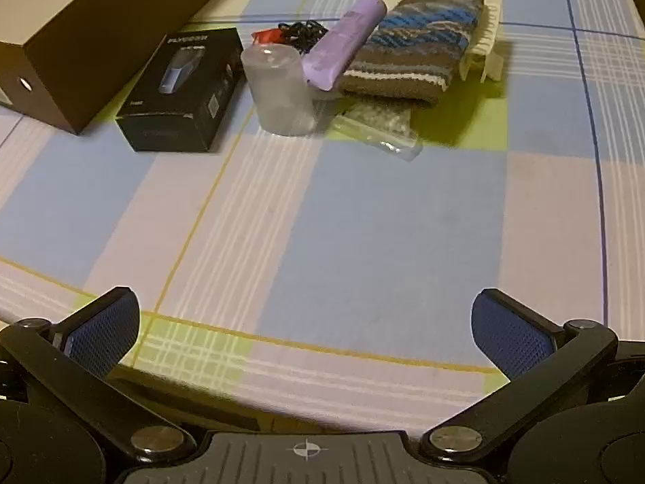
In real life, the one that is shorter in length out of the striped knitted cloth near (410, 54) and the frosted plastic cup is the frosted plastic cup.
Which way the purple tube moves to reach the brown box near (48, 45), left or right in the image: left.
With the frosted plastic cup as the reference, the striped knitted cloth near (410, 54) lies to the right in the picture.
